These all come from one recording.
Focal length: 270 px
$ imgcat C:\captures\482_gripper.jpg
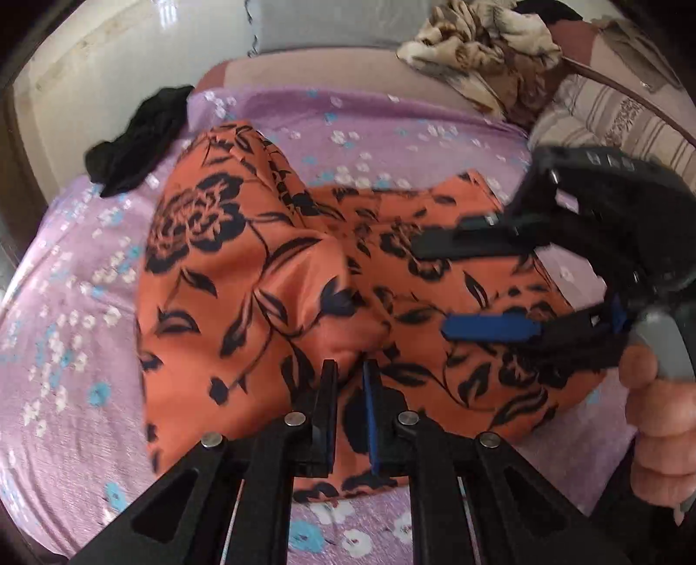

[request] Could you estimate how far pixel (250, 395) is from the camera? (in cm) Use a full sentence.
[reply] The range from the camera to pixel (250, 395) is 8.8 centimetres.
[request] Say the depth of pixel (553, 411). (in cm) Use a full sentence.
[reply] From the look of it, pixel (553, 411) is 12.3 centimetres from the camera.
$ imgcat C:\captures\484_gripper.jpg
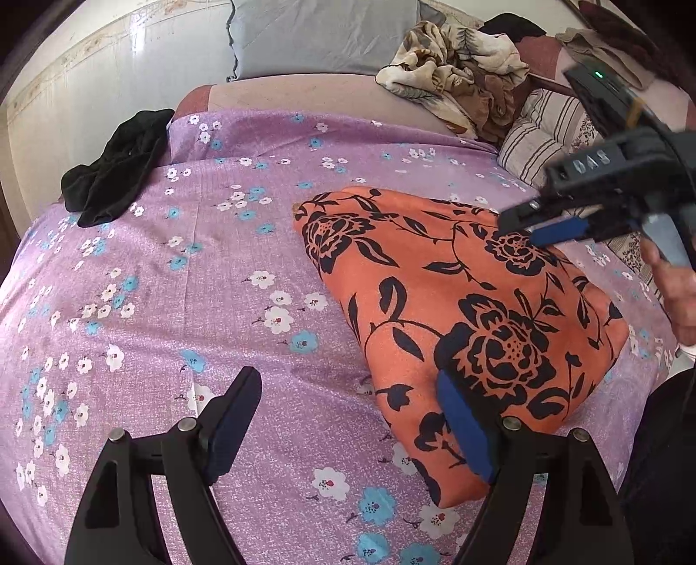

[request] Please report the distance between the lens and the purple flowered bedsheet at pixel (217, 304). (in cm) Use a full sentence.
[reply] Measured from the camera, the purple flowered bedsheet at pixel (217, 304) is 21.0 centimetres away.
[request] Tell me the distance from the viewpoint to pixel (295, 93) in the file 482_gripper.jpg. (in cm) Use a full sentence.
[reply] The depth of pixel (295, 93) in the file 482_gripper.jpg is 40.7 centimetres.
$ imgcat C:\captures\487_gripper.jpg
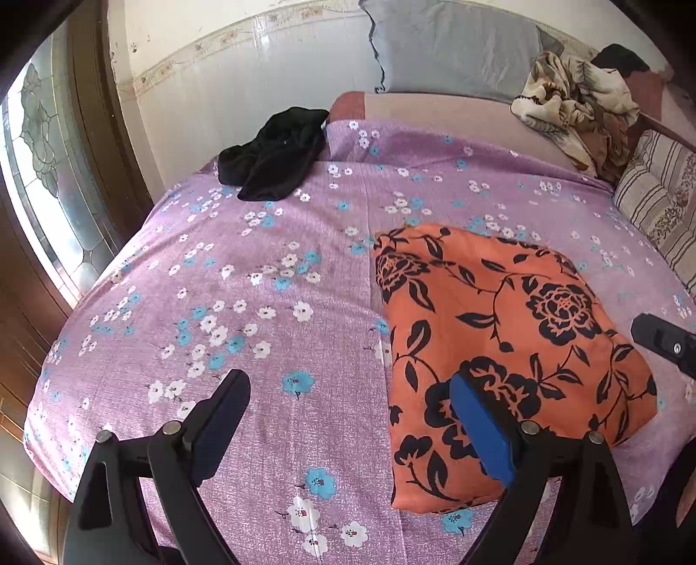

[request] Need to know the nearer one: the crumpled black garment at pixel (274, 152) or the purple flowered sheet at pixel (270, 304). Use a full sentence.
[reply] Between the crumpled black garment at pixel (274, 152) and the purple flowered sheet at pixel (270, 304), the one that comes first in depth is the purple flowered sheet.
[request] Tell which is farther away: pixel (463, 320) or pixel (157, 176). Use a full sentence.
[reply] Between pixel (463, 320) and pixel (157, 176), the one lying at greater depth is pixel (157, 176).
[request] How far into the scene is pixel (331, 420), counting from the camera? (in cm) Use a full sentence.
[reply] The z-distance from the camera to pixel (331, 420) is 19.0 centimetres.
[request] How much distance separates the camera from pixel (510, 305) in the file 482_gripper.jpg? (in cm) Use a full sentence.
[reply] The depth of pixel (510, 305) in the file 482_gripper.jpg is 15.5 centimetres.
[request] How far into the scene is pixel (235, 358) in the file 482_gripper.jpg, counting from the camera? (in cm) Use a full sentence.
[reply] From the lens, pixel (235, 358) in the file 482_gripper.jpg is about 9.3 centimetres away.
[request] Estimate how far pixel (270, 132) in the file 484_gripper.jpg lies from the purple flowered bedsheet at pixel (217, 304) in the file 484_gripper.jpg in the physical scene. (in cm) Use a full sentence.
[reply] Measured point to point, the purple flowered bedsheet at pixel (217, 304) in the file 484_gripper.jpg and pixel (270, 132) in the file 484_gripper.jpg are 41.6 centimetres apart.
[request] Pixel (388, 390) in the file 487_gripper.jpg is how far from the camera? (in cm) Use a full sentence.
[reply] Along the camera's viewing axis, pixel (388, 390) in the file 487_gripper.jpg is 20.8 centimetres out.
